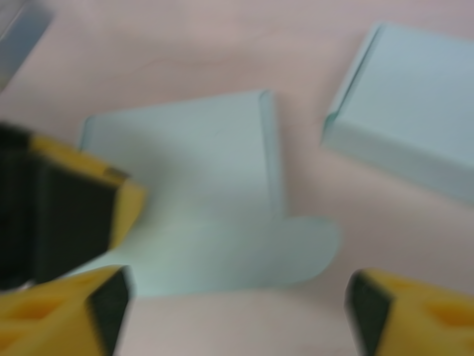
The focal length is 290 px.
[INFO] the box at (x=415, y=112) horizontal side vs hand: right
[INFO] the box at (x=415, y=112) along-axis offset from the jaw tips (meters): 0.127
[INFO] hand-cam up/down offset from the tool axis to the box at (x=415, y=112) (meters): up by 0.024
